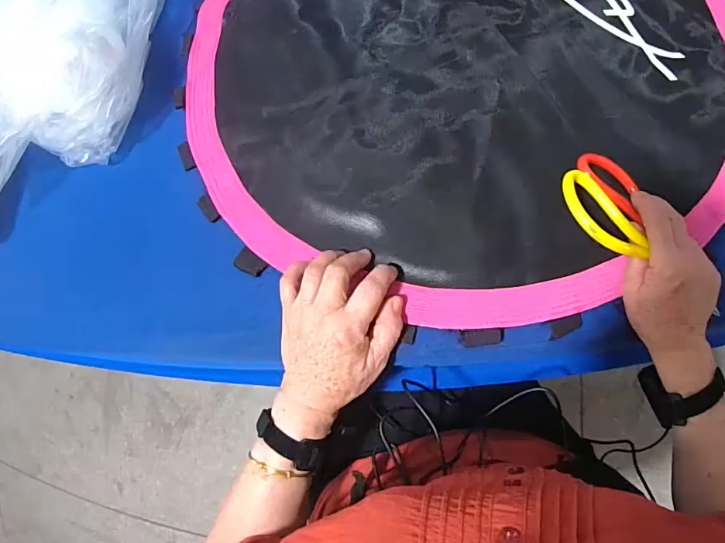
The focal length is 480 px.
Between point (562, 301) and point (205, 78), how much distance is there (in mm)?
479

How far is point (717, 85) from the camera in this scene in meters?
0.406

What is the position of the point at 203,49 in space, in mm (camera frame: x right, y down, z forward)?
(-214, -271, 539)

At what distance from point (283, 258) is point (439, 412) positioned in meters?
0.243

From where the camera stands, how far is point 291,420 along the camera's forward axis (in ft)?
1.362

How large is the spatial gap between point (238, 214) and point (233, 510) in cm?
29.6

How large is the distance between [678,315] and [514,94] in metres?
0.281

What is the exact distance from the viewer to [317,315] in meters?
0.418

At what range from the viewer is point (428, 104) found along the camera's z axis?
0.478 meters

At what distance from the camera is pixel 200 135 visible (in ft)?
1.680

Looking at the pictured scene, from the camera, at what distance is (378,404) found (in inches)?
20.58

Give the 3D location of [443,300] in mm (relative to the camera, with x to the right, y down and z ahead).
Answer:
(75, 28, 442)

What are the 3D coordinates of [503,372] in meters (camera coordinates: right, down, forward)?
(0.153, 0.115, 0.511)

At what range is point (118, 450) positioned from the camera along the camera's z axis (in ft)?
4.077

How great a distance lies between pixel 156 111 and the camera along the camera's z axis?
529mm

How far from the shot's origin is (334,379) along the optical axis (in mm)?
414

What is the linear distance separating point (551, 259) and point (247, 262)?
0.993 feet

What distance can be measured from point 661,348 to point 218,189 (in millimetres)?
470
